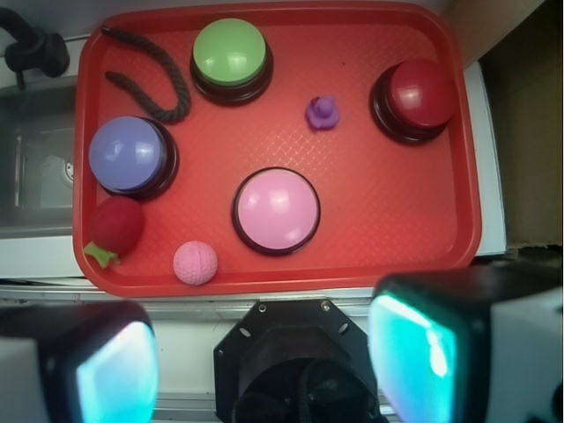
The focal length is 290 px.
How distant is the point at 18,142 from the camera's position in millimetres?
295

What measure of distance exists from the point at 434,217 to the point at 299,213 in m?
0.15

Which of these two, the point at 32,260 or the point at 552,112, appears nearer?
the point at 552,112

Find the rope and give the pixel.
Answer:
(181, 92)

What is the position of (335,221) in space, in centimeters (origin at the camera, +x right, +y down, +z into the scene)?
(6.8, 0.6, 29.3)

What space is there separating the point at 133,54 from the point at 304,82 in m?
0.19

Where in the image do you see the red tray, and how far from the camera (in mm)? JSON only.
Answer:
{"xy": [397, 220], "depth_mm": 296}

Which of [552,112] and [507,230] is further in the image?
[507,230]

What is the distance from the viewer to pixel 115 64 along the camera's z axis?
0.980ft

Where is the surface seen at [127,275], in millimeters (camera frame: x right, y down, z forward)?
(-138, 59, 282)

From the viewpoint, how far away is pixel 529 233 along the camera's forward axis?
275mm

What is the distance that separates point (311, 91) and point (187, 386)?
12.78 inches

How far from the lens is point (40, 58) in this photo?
0.903ft

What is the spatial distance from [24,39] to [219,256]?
294mm

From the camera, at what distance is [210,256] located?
265 mm

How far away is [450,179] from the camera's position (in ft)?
0.99

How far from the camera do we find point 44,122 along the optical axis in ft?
0.97

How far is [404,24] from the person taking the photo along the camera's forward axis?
31.0cm
